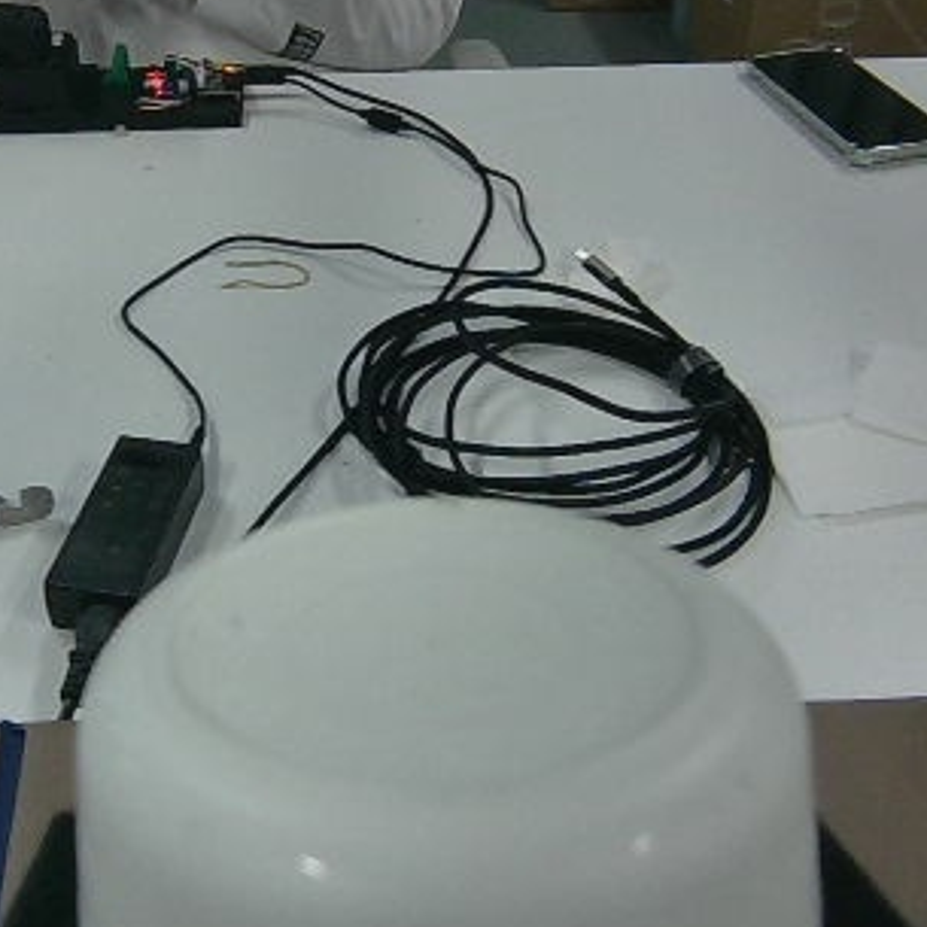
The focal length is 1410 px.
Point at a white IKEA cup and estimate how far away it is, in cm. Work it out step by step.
Pixel: (445, 776)
Opposite edges: (77, 797), (809, 797)
Size in the image = 809 - 77 = 732 px
Real size: about 5.7 cm
Depth = focal length * real size / size in the image = 1410 * 5.7 / 732 = 11.0 cm
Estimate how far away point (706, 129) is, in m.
1.015
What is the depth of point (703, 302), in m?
0.841
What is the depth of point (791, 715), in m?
0.112
